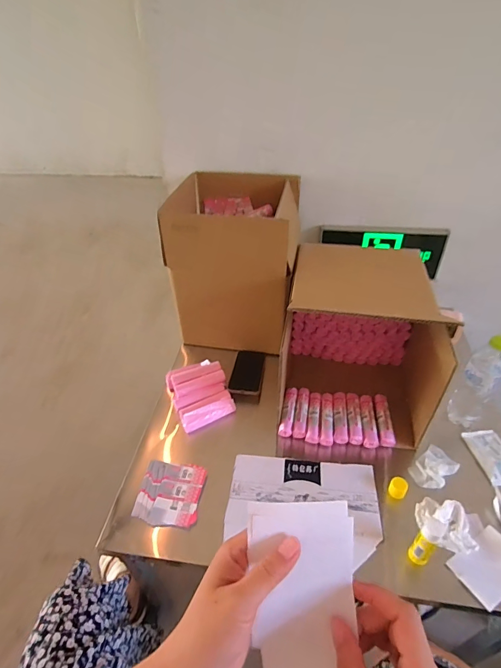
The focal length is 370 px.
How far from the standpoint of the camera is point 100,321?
6.596 ft

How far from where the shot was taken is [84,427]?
4.527 feet

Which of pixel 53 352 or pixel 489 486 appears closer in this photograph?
pixel 489 486

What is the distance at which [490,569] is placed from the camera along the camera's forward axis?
61.9 cm

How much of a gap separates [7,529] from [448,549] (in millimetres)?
1219

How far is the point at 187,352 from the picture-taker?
3.475 feet

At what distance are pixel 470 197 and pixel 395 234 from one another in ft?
1.47

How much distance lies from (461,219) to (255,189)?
792mm

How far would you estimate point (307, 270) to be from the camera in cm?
86.6

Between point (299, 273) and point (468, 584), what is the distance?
2.135 feet

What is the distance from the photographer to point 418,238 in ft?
3.46

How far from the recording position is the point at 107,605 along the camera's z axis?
1.966 feet

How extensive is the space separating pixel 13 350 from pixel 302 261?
1.62 meters

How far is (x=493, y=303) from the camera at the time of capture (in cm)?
136.9

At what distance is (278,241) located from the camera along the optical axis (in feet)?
2.67

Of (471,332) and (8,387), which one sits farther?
(8,387)

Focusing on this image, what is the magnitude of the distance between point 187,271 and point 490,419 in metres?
0.77

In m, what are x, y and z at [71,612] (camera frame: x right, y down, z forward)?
(-0.261, 0.407, 0.545)

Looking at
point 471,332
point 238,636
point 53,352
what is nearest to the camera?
point 238,636

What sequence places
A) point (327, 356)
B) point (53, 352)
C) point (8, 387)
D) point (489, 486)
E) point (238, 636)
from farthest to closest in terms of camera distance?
point (53, 352), point (8, 387), point (327, 356), point (489, 486), point (238, 636)

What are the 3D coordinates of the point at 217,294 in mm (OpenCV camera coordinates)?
(-84, -101, 952)

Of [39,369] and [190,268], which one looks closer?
[190,268]

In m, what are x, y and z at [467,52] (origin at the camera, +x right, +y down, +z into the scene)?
(0.581, -0.755, 1.000)
